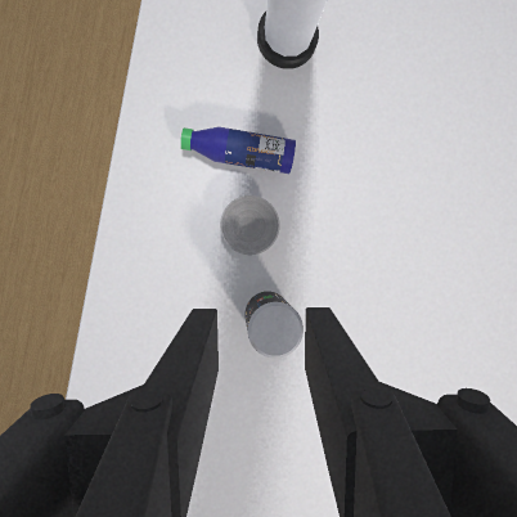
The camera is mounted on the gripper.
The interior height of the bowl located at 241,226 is 0.033 m.
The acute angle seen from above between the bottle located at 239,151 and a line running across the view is 9°.
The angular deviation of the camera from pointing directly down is 4°.
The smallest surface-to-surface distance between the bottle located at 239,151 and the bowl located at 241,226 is 0.041 m.
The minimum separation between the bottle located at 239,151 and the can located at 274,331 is 0.171 m.
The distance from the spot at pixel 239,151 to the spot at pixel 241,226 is 0.110 m.
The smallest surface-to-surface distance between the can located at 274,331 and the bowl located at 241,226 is 0.056 m.
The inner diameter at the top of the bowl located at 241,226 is 0.078 m.
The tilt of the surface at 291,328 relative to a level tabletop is 0°.
